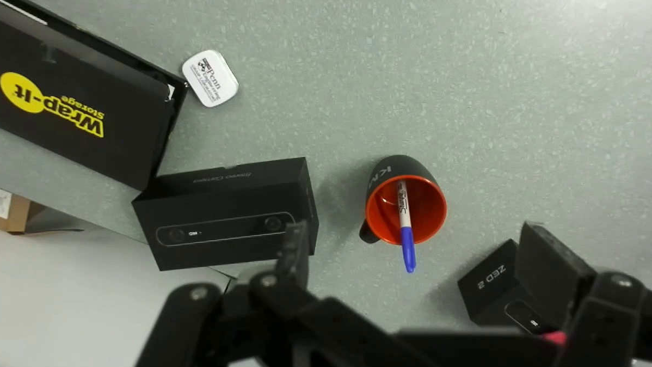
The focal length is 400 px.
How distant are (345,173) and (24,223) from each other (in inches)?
27.06

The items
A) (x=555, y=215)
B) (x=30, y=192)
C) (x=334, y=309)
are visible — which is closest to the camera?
(x=334, y=309)

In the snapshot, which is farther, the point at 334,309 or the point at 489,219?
the point at 489,219

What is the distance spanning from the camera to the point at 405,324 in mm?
625

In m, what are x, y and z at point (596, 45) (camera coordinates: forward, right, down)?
(0.434, 0.297, -0.151)

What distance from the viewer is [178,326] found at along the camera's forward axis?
0.10 metres

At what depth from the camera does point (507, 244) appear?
1.768 ft

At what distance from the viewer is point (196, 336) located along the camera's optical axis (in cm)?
9.2

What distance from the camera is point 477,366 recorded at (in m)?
0.08

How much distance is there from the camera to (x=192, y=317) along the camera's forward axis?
3.88 inches

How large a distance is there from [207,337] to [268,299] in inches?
0.70

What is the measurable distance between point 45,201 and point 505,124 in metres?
0.63

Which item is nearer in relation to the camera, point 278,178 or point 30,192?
point 278,178

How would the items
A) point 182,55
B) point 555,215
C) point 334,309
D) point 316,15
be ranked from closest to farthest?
point 334,309 → point 316,15 → point 182,55 → point 555,215

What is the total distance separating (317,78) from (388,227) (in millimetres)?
197

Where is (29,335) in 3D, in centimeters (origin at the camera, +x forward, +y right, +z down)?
(68.8, -50.4, 25.9)

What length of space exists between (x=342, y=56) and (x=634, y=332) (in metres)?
0.42

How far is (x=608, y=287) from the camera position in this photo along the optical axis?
0.355 feet

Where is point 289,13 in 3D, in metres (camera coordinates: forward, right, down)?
(0.445, -0.040, -0.188)

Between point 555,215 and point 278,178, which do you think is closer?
point 278,178

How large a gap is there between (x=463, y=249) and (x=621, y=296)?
0.47m

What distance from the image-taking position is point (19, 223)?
0.80 metres

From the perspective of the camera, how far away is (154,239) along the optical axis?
0.49 metres
